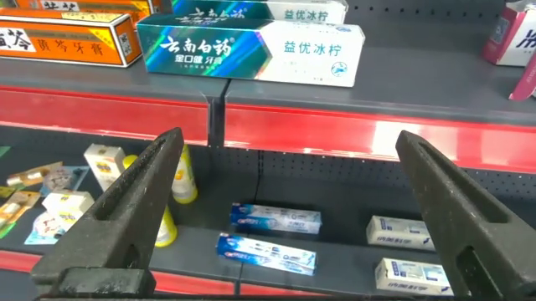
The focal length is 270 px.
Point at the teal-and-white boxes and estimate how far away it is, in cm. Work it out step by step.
Pixel: (251, 50)
Edges: (139, 40), (359, 57)
Span in the image = sqrt((359 - 139)^2 + (57 - 40)^2) = 221 px
Physical span: about 21.3 cm
Distance = focal length * physical span / span in the image = 270 * 21.3 / 221 = 26.0 cm
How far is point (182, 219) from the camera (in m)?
0.63
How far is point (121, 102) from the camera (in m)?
0.26
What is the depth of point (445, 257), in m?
0.09
